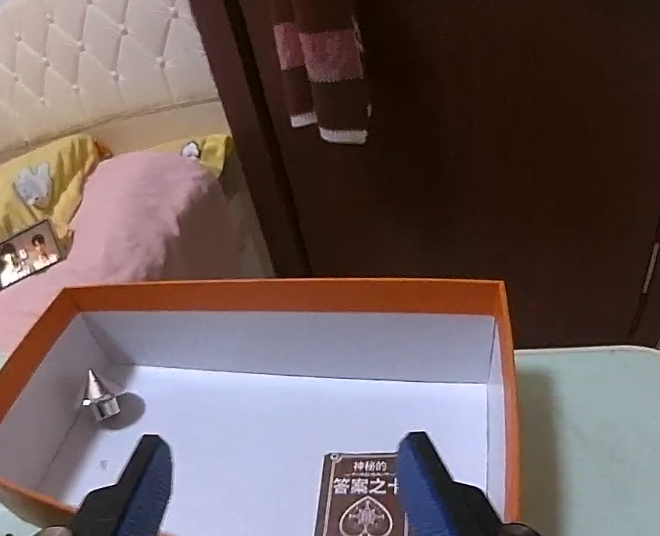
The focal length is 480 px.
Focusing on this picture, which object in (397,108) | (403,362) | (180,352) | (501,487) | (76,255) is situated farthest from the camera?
(397,108)

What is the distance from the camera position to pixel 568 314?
83.7 cm

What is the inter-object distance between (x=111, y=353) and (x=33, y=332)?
0.06 m

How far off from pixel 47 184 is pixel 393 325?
2.380ft

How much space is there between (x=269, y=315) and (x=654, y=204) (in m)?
0.72

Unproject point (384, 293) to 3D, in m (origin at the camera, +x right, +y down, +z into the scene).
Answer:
(0.024, 0.011, 0.208)

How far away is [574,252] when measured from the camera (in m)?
0.76

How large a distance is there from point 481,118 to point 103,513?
708mm

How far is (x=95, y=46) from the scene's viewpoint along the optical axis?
732mm

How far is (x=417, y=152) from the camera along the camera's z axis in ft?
2.41

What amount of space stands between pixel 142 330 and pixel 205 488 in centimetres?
9.9

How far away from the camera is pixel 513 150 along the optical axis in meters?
0.69

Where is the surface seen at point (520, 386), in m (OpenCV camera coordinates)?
(0.100, 0.059, 0.230)

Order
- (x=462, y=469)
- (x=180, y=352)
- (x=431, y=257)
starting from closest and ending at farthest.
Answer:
1. (x=462, y=469)
2. (x=180, y=352)
3. (x=431, y=257)

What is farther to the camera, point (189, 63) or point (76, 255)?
point (189, 63)

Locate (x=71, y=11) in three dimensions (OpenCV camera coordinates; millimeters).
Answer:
(-452, -488, 690)

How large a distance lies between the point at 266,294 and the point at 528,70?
0.57 m

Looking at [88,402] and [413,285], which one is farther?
[88,402]

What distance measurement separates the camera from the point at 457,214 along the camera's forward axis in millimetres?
785

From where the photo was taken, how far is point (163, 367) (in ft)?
0.90

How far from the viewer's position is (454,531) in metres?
0.08

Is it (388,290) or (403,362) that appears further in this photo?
(403,362)

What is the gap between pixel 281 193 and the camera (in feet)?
2.76
